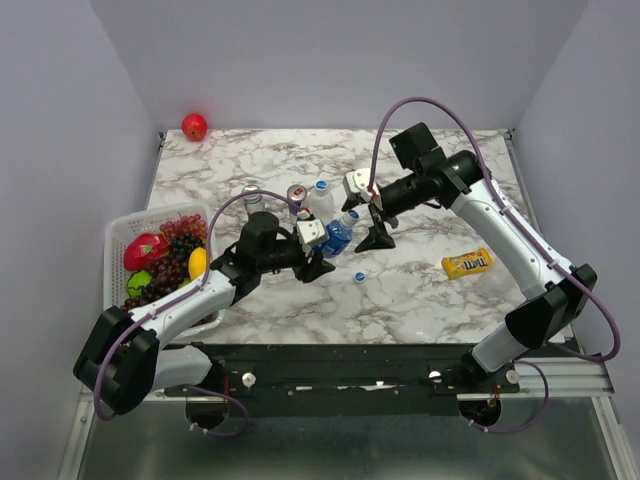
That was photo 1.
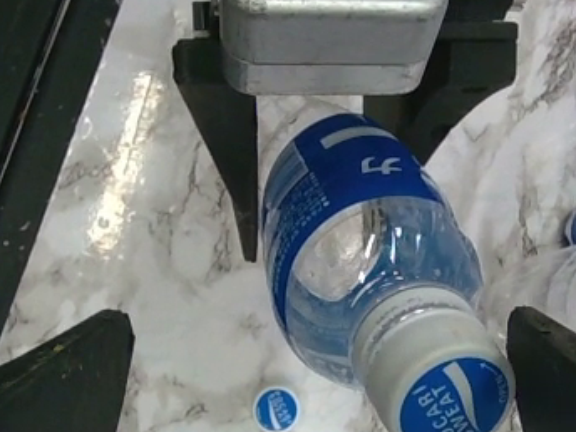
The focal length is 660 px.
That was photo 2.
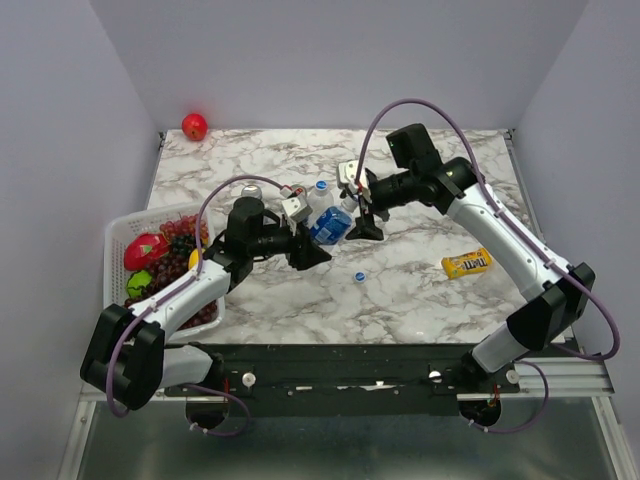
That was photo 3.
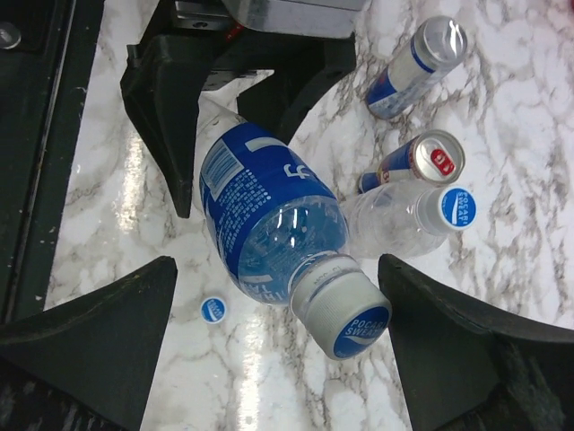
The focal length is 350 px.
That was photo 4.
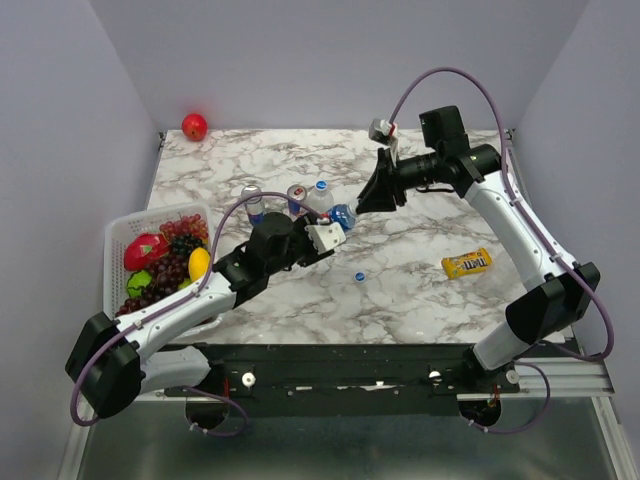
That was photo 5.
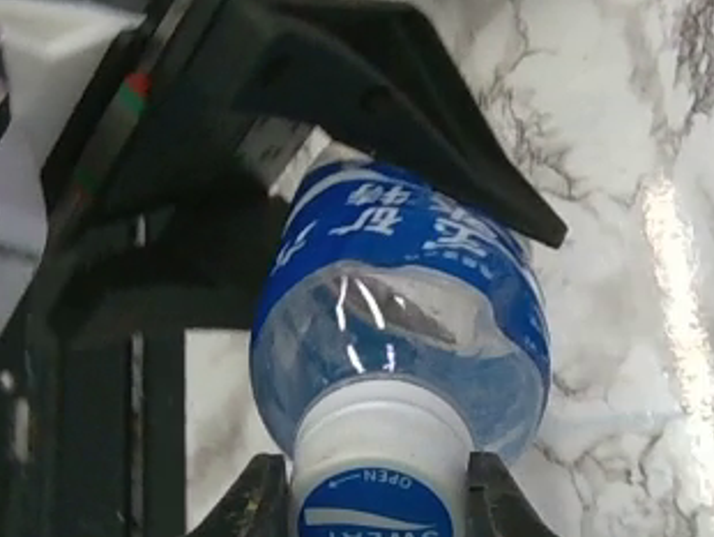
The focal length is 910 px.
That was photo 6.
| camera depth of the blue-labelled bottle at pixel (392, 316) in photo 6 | 17.1 centimeters |
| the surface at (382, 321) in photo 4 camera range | 12.4 centimeters |
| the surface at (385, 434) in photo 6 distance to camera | 13.5 centimeters |
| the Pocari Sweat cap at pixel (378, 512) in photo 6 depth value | 13.2 centimeters |
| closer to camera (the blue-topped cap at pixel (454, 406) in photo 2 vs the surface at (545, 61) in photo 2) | The blue-topped cap at pixel (454, 406) in photo 2 |
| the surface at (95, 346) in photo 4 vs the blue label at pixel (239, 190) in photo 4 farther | The blue label at pixel (239, 190) in photo 4 |
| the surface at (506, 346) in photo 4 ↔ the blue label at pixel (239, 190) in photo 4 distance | 11.8 centimeters |
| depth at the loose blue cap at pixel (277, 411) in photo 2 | 38.7 centimeters |
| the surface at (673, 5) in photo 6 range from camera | 49.1 centimeters |
